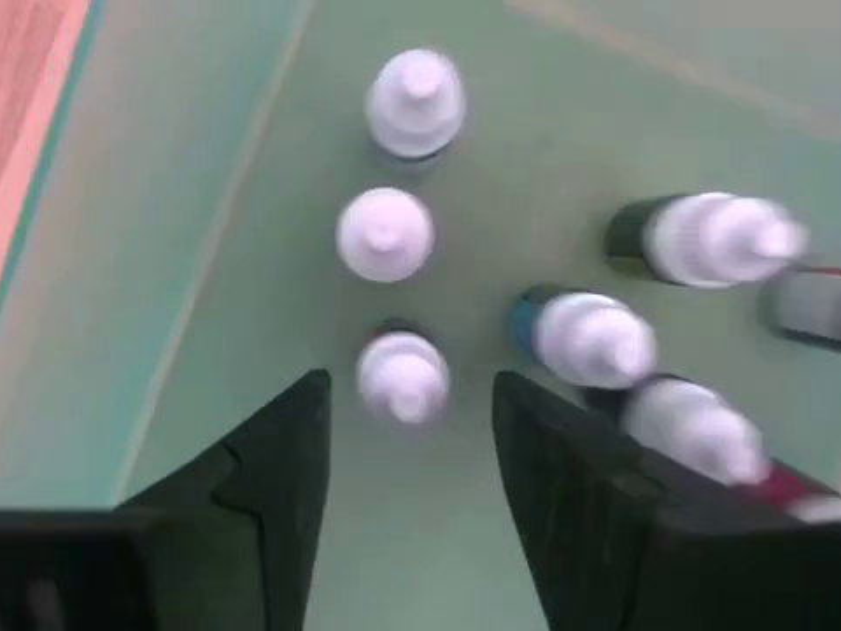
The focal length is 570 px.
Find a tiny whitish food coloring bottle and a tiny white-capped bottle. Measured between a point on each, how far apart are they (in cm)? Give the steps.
Tiny whitish food coloring bottle: at (710, 239), depth ~ 10.1 cm
Tiny white-capped bottle: at (579, 332), depth ~ 10.4 cm
Difference in the image plane ~ 2.8 cm
Depth difference = 10.4 - 10.1 = 0.3 cm
Total distance = sqrt(difference in the image plane**2 + depth difference**2) = sqrt(2.8**2 + 0.3**2) = 2.8 cm
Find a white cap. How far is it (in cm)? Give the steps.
Pixel: (384, 228)
Edge pixels: (337, 234), (433, 234)
Apparent size = 433 - 337 = 96 px
Actual size ~ 1.8 cm
Depth = focal length * actual size / apparent size = 570 * 1.8 / 96 = 10.7 cm
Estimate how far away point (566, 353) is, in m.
0.107
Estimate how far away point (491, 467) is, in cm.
14.8
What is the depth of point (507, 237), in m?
0.141
